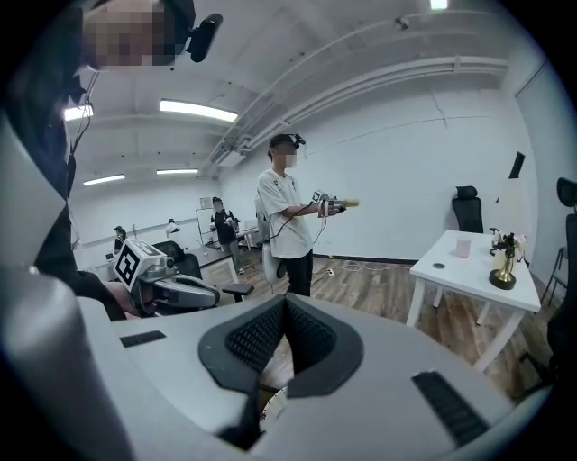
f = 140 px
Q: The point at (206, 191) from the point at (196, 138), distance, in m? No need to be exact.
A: approx 2.6 m
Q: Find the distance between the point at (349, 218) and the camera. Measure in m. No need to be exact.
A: Estimated at 2.4 m.
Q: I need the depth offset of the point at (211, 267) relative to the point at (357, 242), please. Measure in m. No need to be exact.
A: -1.1 m, approximately.
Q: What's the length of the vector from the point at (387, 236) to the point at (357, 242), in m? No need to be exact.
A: About 0.6 m.
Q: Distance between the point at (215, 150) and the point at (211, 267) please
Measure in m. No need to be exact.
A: Roughly 3.7 m.
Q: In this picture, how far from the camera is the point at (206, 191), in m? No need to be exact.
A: The depth is 5.3 m.
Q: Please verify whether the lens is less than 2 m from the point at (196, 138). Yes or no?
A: no
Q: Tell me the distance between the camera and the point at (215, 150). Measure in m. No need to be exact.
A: The camera is 3.4 m from the point at (215, 150).
